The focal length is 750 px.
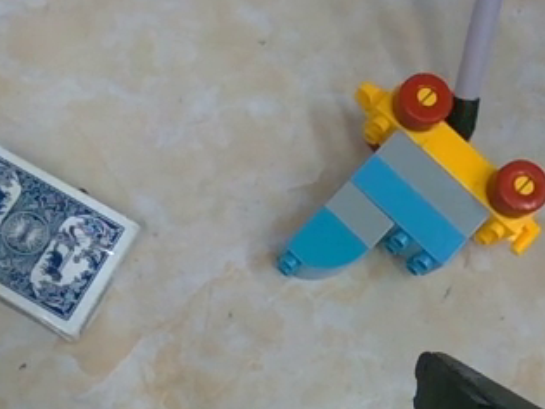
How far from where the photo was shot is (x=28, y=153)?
1.268 ft

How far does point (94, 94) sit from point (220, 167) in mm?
80

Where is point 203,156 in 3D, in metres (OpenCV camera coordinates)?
(-0.039, -0.025, 0.410)

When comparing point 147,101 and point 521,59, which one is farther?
point 521,59

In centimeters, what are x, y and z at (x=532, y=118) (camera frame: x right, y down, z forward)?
(15.4, -5.0, 47.3)

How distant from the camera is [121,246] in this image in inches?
14.23

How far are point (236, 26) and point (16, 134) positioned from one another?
14.3 centimetres

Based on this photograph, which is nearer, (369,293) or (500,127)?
(369,293)

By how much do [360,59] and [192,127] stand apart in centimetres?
11.3

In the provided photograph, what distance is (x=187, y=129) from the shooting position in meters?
0.415

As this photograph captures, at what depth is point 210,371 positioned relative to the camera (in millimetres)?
368

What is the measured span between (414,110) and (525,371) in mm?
154

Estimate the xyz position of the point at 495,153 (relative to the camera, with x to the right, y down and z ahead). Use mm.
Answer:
(129, -29, 458)

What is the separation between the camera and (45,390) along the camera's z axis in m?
0.345

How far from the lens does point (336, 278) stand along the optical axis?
403 mm

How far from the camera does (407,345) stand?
0.399 m

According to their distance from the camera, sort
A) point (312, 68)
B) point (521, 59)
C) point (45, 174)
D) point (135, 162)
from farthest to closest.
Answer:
point (521, 59)
point (312, 68)
point (135, 162)
point (45, 174)

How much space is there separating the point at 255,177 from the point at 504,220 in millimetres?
130

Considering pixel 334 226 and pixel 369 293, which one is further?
pixel 369 293

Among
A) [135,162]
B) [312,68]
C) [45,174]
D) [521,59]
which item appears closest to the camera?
[45,174]

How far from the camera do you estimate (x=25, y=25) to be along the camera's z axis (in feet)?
1.357

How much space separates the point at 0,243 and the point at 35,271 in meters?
0.021

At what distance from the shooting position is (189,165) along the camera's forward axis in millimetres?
407
